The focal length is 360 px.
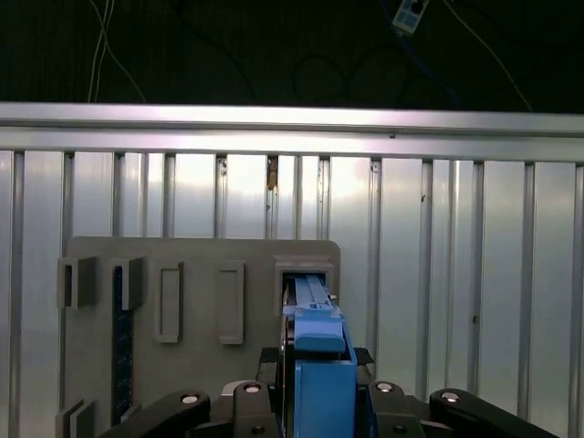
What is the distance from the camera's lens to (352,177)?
0.281m

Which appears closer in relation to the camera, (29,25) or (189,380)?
(189,380)

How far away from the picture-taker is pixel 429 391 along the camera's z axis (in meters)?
0.281

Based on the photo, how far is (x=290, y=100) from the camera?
1115 mm

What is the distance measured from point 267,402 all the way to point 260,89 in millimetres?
1117

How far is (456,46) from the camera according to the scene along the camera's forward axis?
110.5 cm

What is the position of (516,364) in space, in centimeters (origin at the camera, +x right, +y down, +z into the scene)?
(17.7, 11.1, 28.0)

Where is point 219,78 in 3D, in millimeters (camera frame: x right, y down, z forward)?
(-218, -446, 1116)

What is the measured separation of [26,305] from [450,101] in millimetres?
1172

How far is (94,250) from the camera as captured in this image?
0.274 meters

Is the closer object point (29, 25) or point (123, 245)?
point (123, 245)

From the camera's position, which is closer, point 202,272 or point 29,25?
point 202,272

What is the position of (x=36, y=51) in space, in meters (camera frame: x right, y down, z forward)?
(-0.804, -0.543, 1.134)

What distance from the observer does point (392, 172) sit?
11.07 inches

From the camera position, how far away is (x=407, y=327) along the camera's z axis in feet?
0.921

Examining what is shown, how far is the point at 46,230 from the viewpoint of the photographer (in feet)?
0.926

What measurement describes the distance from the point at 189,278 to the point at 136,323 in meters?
0.053

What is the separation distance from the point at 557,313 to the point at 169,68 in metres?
1.162

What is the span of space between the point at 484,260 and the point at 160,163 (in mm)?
264

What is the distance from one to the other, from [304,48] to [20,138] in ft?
3.232

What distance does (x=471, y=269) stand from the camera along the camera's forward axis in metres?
0.281
